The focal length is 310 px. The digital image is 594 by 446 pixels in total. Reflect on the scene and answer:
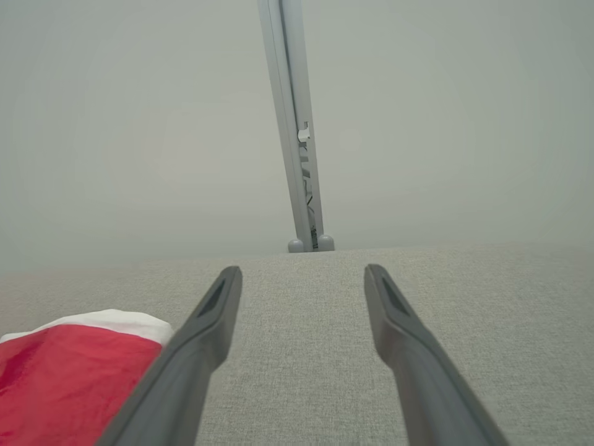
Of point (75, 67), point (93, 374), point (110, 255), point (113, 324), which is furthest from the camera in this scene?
point (110, 255)

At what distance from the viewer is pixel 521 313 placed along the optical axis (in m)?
0.273

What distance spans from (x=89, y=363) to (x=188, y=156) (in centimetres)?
54.9

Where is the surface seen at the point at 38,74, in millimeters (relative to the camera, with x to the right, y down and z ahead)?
(-542, -311, 647)

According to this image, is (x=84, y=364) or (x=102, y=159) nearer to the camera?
(x=84, y=364)

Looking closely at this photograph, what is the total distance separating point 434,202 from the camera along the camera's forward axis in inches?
26.69

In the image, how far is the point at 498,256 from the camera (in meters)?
0.372

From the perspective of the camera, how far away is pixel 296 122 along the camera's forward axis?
64.9cm

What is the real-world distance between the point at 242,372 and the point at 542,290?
1.001ft

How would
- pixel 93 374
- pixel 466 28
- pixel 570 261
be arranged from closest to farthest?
pixel 93 374 < pixel 570 261 < pixel 466 28

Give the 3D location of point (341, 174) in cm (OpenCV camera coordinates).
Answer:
(9.8, -10.6, 68.1)

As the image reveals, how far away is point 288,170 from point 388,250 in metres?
0.340

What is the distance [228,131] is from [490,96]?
1.683 feet

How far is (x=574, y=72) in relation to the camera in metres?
0.540

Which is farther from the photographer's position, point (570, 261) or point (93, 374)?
point (570, 261)

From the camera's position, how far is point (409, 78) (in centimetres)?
58.3

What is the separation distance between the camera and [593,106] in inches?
21.91

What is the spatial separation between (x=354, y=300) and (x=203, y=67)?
1.773 ft

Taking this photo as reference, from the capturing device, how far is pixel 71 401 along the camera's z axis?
19.1cm

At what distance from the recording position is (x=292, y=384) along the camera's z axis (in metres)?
0.229

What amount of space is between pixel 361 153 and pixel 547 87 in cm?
34.9

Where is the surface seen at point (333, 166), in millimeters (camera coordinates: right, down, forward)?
(80, -121, 676)

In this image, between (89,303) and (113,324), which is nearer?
(113,324)
